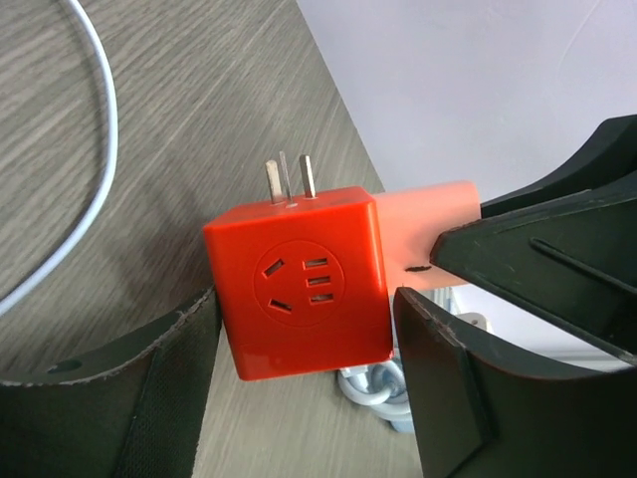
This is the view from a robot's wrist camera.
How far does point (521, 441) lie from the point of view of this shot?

I'd say 0.062m.

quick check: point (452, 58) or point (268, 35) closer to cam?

Point (268, 35) is closer.

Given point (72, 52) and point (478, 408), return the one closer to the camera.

Point (478, 408) is closest.

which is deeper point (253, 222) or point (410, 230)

Point (410, 230) sits farther back.

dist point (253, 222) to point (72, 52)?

About 0.089m.

